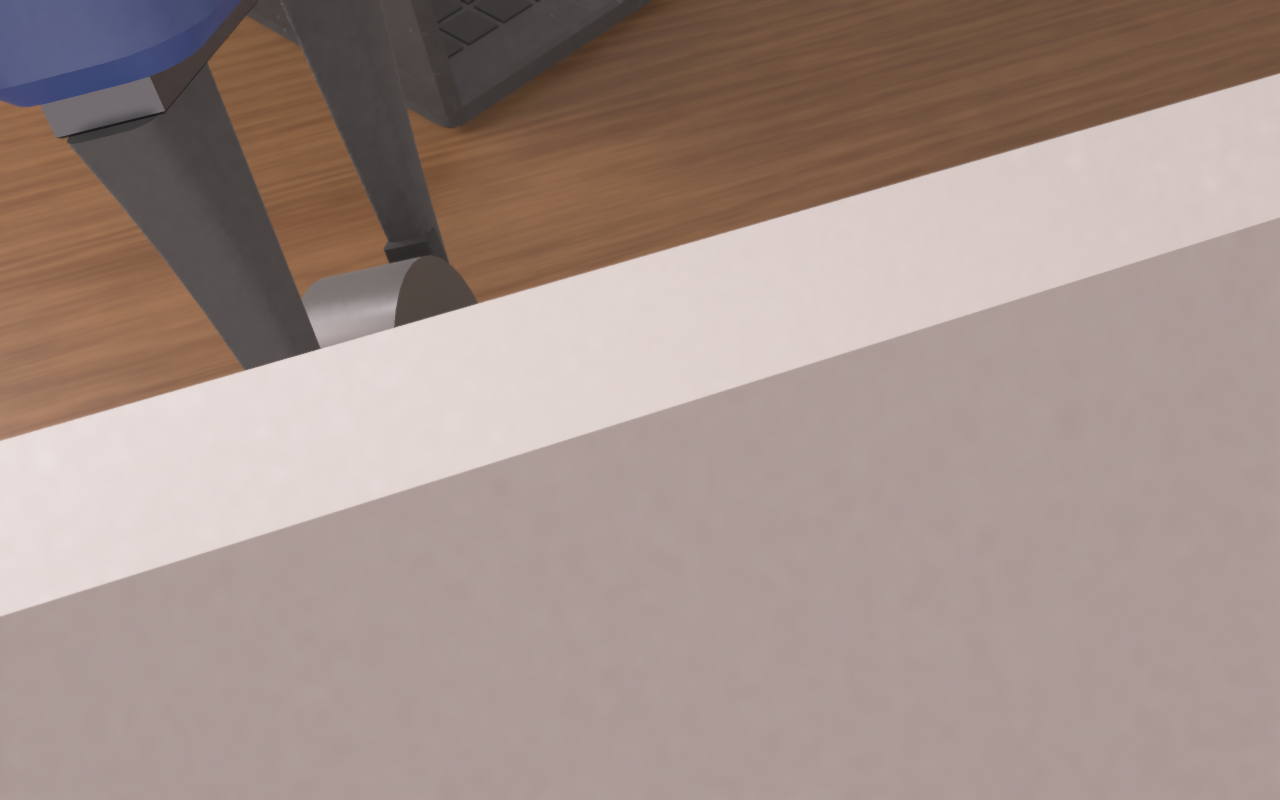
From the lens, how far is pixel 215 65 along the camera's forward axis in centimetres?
76.1

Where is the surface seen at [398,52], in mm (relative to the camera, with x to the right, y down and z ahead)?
(-86, -124, 711)

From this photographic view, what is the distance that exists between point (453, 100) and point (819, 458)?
1.785 ft

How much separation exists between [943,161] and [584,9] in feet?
0.503

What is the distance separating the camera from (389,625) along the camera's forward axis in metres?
0.185

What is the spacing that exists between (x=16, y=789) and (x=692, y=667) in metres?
0.070

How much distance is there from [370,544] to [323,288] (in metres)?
0.166

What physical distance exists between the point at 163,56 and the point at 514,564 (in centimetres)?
10.4

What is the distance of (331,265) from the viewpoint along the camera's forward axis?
68.0 cm

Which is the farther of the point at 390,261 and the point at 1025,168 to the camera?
the point at 390,261

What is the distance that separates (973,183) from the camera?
203 millimetres

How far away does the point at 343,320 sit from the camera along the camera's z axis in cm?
32.7

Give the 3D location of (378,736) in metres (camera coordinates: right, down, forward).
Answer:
(-0.026, 0.033, 0.196)

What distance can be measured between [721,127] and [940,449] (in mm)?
542

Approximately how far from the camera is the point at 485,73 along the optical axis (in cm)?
73.7

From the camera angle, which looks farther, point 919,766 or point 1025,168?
point 919,766

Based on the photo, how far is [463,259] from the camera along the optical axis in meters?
0.683

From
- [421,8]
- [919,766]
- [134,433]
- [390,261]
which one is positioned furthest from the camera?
[421,8]

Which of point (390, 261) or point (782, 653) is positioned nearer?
point (782, 653)

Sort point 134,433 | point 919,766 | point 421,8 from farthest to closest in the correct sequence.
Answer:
point 421,8 > point 919,766 > point 134,433

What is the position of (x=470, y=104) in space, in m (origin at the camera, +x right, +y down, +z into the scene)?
(-0.062, -0.109, 0.729)

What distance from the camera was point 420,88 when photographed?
0.720 metres

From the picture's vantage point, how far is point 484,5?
0.766m
